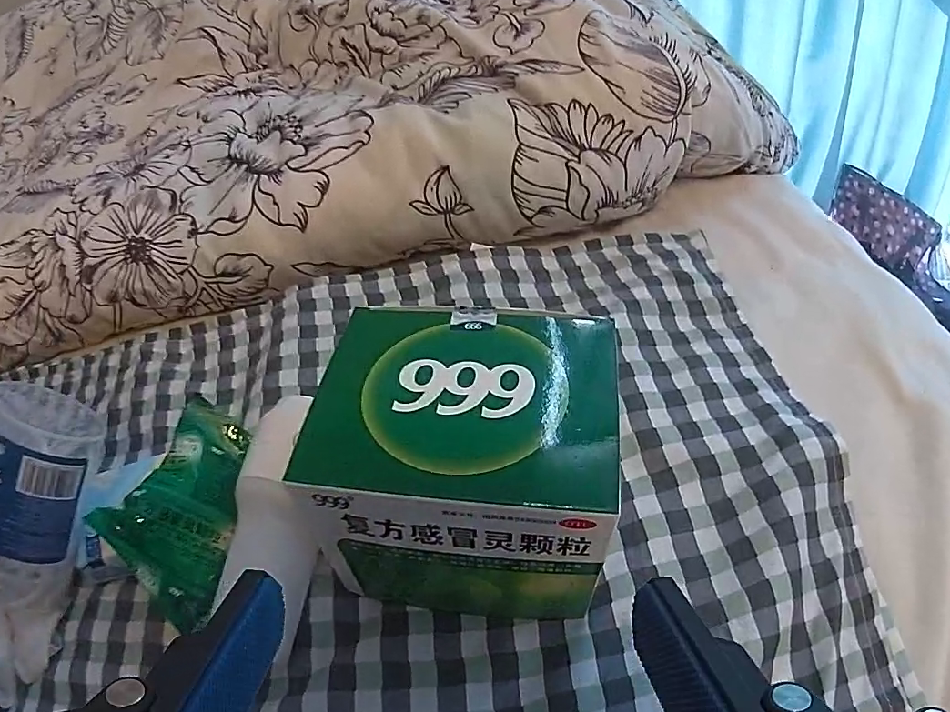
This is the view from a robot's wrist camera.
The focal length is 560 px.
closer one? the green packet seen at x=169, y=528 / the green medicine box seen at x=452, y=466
The green medicine box sits closer.
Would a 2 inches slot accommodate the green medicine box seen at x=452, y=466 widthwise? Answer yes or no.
no
